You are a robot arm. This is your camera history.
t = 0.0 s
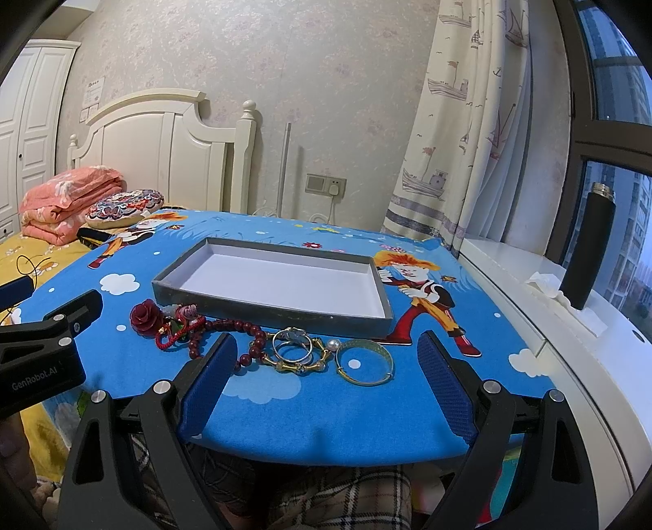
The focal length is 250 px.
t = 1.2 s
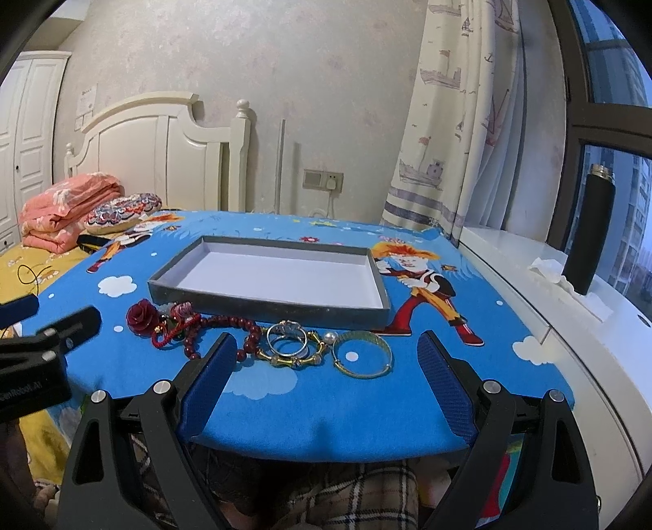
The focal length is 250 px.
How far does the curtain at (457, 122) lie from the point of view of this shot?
approx. 60.0 centimetres

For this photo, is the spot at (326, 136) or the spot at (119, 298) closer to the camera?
the spot at (119, 298)

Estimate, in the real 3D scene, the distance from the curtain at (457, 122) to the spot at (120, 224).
approx. 119.7 centimetres

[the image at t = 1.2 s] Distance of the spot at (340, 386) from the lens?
approx. 20.5 centimetres

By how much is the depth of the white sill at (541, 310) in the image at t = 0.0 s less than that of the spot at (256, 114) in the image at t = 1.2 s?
66.9 centimetres

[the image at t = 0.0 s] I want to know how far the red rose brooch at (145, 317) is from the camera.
approx. 21.5 centimetres

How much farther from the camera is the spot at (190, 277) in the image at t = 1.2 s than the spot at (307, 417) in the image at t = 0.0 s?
15.3 centimetres

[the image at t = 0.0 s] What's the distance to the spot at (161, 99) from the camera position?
approx. 84.3 centimetres

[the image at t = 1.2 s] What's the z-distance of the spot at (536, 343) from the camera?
approx. 25.8 centimetres

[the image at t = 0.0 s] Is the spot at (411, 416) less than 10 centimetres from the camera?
nope

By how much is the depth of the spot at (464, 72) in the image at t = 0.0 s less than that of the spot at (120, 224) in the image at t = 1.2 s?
11.2 centimetres

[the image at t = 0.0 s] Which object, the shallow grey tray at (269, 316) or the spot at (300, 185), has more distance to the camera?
the spot at (300, 185)

